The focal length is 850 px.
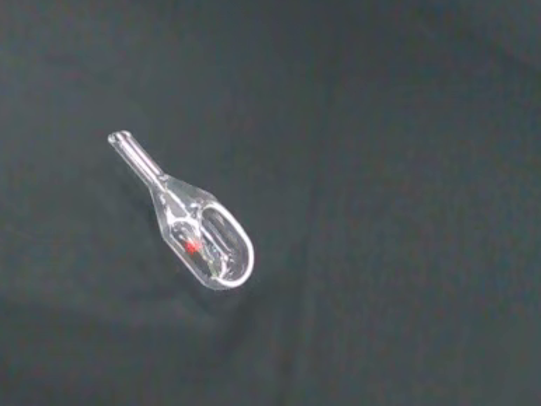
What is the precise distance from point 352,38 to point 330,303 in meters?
0.205

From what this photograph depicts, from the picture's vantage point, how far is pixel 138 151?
469 mm

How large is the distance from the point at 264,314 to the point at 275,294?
0.049ft

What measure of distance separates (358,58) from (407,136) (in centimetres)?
6.5

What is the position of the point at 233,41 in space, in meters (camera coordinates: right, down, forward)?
(-0.024, -0.104, 0.550)

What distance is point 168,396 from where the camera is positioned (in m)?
0.429

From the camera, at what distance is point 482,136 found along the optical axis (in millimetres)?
644

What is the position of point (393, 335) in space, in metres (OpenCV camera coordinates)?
(0.074, 0.080, 0.523)

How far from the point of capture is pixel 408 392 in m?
0.512

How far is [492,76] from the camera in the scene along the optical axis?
2.225 ft

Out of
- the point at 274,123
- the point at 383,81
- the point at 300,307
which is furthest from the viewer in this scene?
the point at 383,81

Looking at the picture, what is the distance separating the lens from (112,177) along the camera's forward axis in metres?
0.462

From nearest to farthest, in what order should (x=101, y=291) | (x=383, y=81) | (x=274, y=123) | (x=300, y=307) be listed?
(x=101, y=291) < (x=300, y=307) < (x=274, y=123) < (x=383, y=81)

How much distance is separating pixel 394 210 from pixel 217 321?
162 mm

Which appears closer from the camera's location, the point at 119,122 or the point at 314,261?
the point at 119,122

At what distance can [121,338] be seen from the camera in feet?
1.405

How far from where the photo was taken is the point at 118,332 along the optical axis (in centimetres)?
42.9

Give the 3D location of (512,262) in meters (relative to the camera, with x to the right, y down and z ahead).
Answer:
(0.167, 0.041, 0.607)

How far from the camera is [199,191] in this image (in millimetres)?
465

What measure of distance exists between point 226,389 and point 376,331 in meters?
0.113

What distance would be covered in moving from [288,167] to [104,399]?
192 mm

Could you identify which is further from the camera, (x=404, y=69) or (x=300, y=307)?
(x=404, y=69)

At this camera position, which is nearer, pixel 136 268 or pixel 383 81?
pixel 136 268
